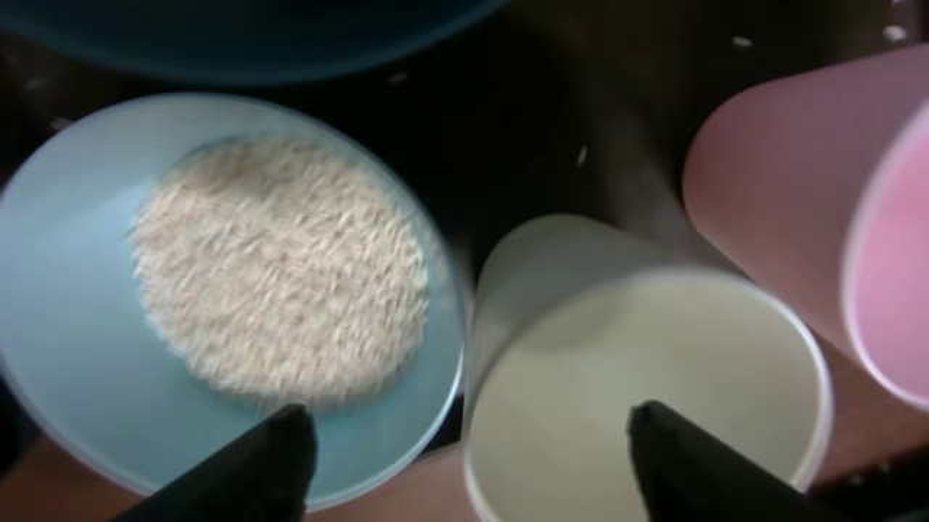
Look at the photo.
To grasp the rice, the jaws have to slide left.
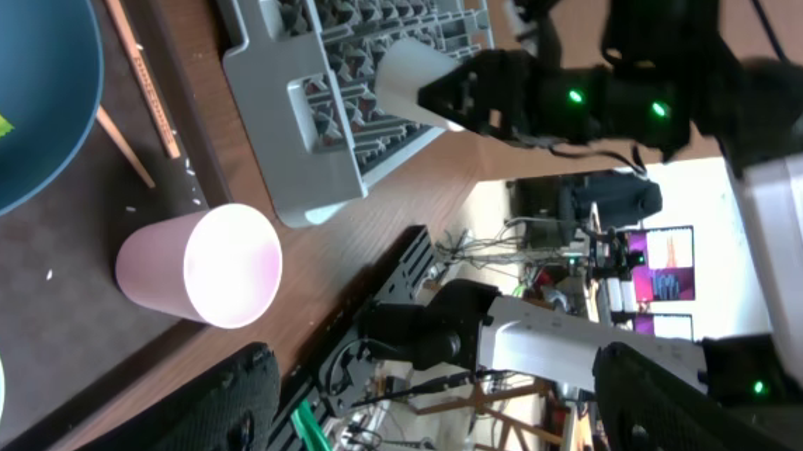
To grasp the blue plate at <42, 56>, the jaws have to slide left.
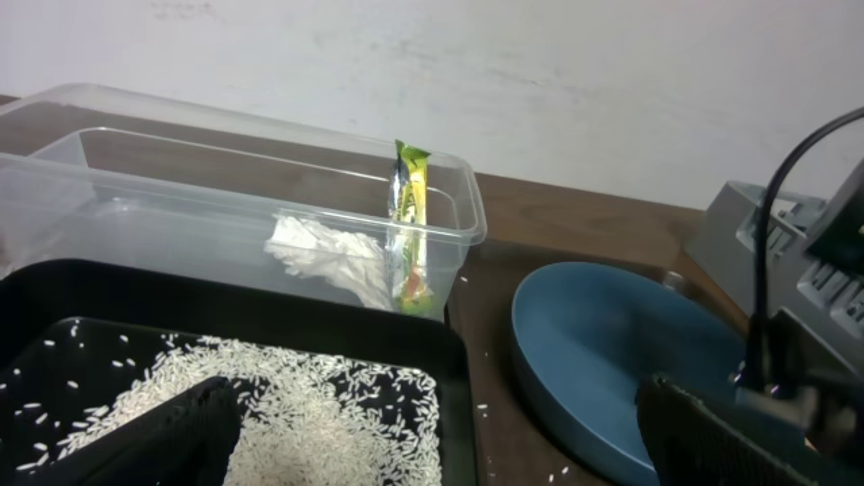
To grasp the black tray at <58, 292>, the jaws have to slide left.
